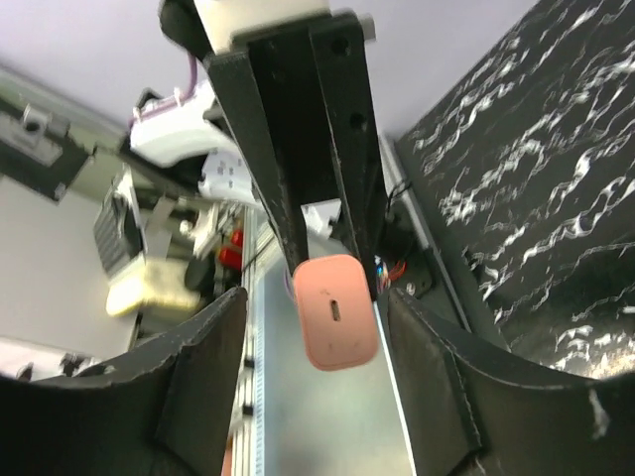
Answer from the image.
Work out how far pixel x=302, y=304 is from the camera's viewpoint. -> I'd say 5.7 in.
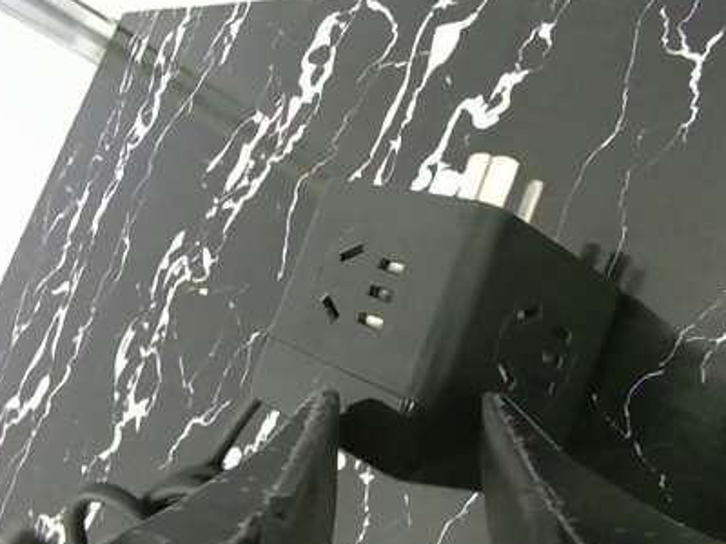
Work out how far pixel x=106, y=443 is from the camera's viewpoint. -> I'd say 13.4 in.
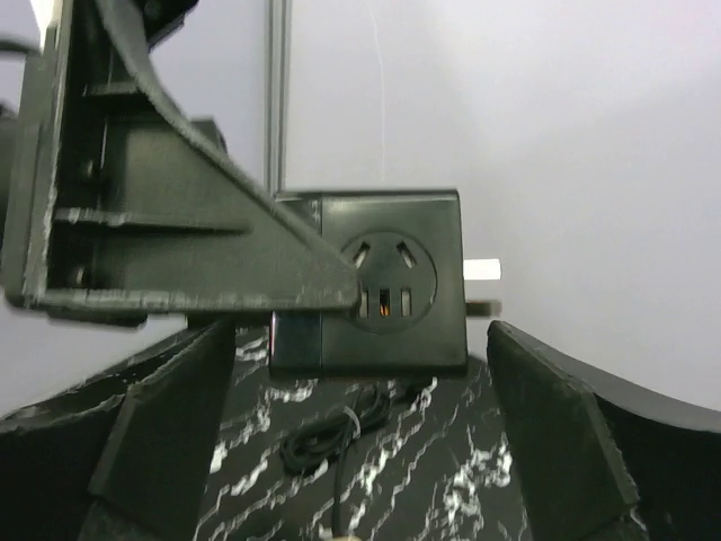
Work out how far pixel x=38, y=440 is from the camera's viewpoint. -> I'd say 2.4 in.
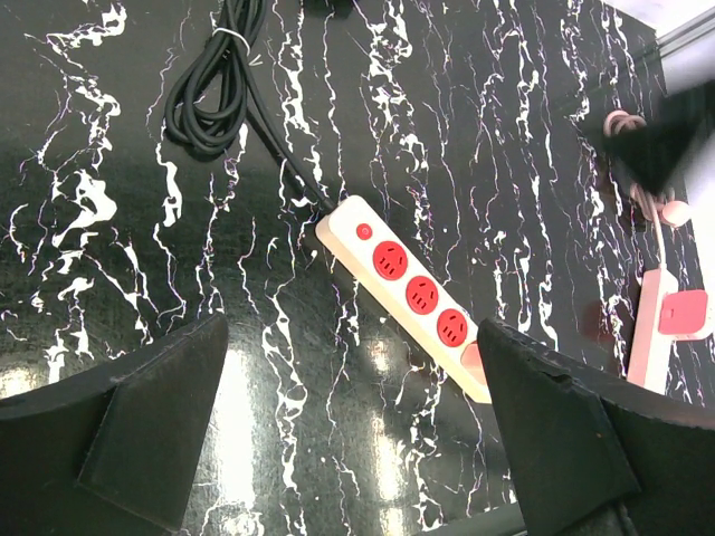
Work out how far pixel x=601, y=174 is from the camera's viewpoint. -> I'd say 24.7 in.
